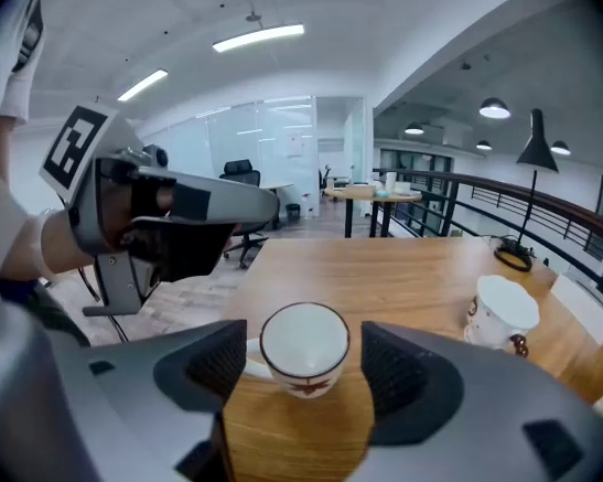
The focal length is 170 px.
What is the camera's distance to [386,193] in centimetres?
122.8

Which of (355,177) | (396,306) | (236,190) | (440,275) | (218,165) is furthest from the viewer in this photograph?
(355,177)

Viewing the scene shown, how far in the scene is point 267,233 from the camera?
2.684m

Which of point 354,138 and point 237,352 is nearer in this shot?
point 237,352

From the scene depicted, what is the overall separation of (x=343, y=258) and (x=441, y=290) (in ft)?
0.777

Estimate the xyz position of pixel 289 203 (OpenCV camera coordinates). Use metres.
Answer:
(-0.234, -0.730, 3.169)

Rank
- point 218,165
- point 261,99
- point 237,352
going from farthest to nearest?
point 218,165 > point 261,99 > point 237,352

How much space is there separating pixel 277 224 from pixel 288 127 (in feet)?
5.941

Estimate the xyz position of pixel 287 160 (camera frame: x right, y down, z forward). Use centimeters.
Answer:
(-26.5, -149.8, 289.5)

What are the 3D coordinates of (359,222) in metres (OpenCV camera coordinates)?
(1.102, -0.353, 3.020)

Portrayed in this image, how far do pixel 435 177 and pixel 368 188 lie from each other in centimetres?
82.6

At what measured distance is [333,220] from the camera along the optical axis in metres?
3.127

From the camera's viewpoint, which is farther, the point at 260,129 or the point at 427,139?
the point at 427,139

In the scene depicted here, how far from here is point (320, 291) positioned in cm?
31.3

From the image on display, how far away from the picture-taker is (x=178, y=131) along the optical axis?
264.6 centimetres

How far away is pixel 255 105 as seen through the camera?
2.502m

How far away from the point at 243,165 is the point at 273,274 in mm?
1840

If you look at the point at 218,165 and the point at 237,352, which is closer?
the point at 237,352

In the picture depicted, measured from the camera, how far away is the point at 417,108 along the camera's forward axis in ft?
11.005

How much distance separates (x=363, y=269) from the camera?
0.368m

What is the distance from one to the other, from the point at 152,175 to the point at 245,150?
3.388 meters

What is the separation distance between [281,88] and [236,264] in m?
3.101

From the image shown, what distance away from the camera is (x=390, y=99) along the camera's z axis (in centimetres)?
190.6
